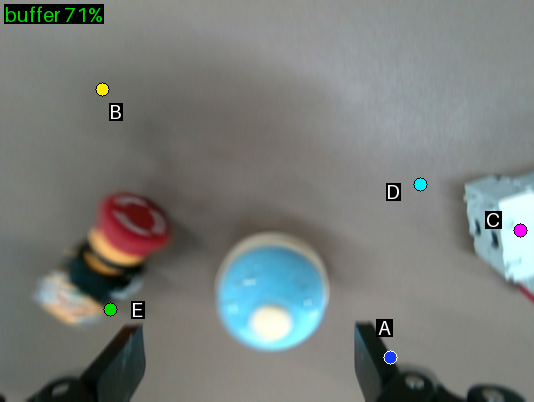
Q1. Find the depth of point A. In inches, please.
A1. Around 4.6 inches.

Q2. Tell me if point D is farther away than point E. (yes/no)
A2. No.

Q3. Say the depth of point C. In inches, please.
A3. Around 6.3 inches.

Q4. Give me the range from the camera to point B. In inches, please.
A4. Around 7.5 inches.

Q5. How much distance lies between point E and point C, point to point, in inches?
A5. Around 9.2 inches.

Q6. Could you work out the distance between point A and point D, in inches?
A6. Around 4.1 inches.

